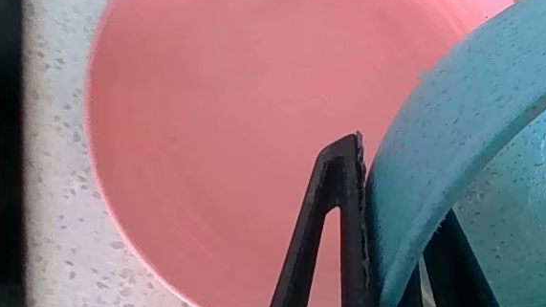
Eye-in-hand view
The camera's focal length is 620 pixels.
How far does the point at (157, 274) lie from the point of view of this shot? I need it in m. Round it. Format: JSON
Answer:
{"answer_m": 0.25}
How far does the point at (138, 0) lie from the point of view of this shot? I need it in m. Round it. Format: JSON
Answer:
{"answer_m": 0.28}
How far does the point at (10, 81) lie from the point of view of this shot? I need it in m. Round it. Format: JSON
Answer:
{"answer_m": 0.28}
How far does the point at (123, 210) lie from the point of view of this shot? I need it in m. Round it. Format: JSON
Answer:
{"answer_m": 0.26}
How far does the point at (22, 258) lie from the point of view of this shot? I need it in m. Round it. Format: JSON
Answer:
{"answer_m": 0.27}
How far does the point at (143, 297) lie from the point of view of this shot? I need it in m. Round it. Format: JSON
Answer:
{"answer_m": 0.27}
